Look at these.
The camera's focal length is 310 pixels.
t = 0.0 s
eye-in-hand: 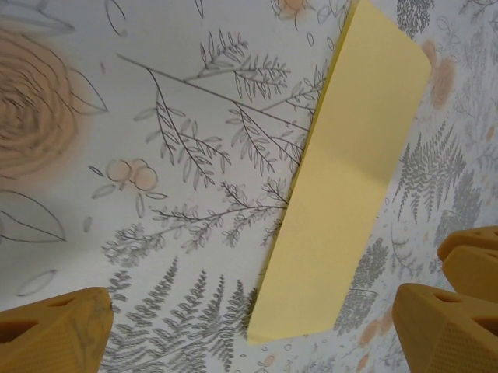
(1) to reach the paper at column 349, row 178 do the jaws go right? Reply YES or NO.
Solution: YES.
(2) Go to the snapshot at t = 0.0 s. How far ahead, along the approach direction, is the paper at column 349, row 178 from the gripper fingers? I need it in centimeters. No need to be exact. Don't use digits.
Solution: Twelve centimetres.
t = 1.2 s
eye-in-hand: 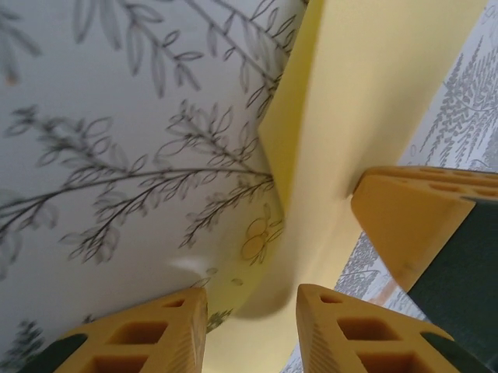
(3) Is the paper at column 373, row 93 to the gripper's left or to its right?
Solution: Right.
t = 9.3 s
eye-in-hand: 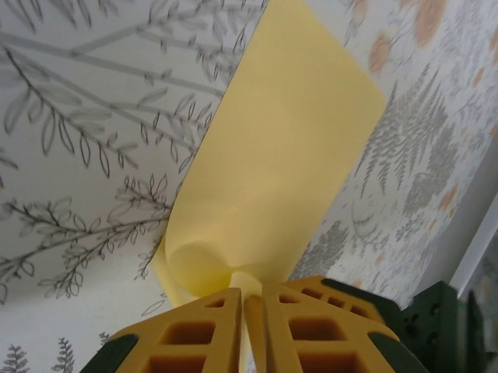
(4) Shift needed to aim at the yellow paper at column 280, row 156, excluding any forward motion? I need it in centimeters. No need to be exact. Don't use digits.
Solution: One centimetre right and three centimetres up.
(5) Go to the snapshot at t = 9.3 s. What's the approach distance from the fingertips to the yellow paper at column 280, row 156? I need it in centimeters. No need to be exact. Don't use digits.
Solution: Six centimetres.
